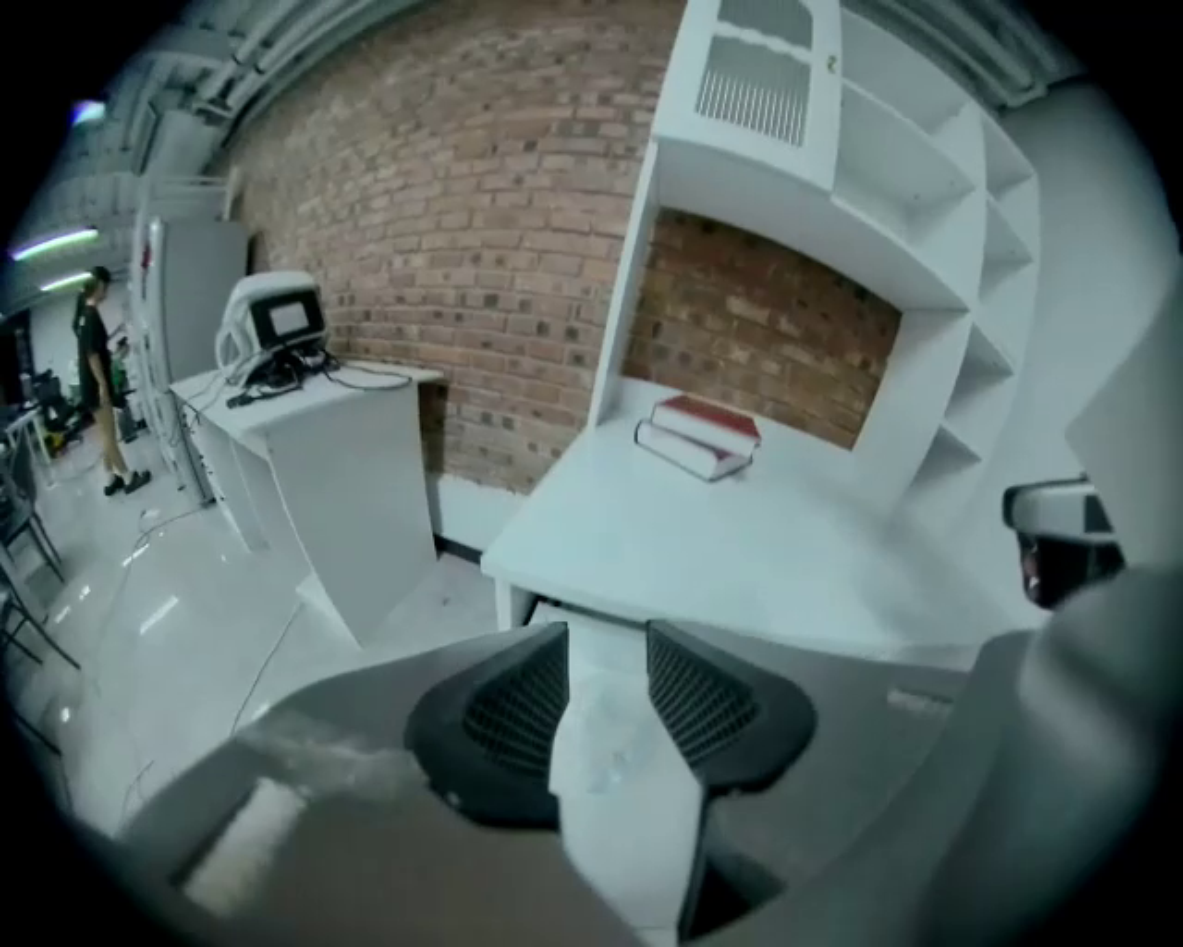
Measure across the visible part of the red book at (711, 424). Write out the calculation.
Real size ≈ 16.1 cm
Edges: (654, 406), (758, 440)
Apparent size = √((758 − 654)² + (440 − 406)²) = 109 px
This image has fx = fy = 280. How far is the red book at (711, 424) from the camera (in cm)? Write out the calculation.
Distance from the camera = focal length × real size ÷ apparent size = 280 × 16.1 ÷ 109 = 41.4 cm
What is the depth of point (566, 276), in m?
0.634
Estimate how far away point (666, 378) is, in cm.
70.9
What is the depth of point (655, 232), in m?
0.548
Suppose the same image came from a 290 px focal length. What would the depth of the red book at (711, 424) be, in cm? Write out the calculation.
Distance from the camera = focal length × real size ÷ apparent size = 290 × 16.1 ÷ 109 = 42.8 cm
